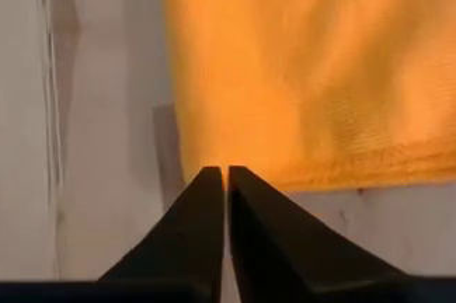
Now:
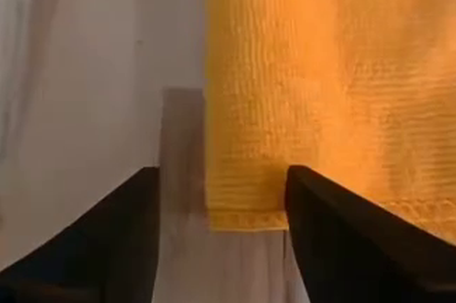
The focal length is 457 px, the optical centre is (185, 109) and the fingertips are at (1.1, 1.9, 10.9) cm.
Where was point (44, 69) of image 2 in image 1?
[73, 109]
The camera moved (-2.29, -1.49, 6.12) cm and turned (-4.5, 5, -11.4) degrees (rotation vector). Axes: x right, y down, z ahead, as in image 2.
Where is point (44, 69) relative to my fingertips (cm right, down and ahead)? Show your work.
In image 1: (73, 109)
Lens distortion: small
With the camera's turn undone = (73, 109) rotated by (4.5, -5, 11.4) degrees = (35, 46)
Shift in y = 46 - 69 = -23 px
Pixels from centre = 46 - 109 = -63 px
Depth = (focal length · move down - pixels from centre · move ahead) / shift = (457 · (-1.49) - (-63) · 6.12) / (-23) = (-680.93 - (-385.56)) / (-23) = -295.37 / (-23) = 12.8 cm
Right of the camera = (x - centre x) · depth / focal length = (44 - 185) · 12.8 / 457 = -3.9 cm
Down from the camera = (y - centre y) · depth / focal length = (69 - 109) · 12.8 / 457 = -1.1 cm
Offset = (right, down, depth) - fingertips = (-3.9, -1.1, 12.8) - (1.1, 1.9, 10.9) = (-5.0, -3.0, 1.9) cm
Would closing now pinch that exact spot? no
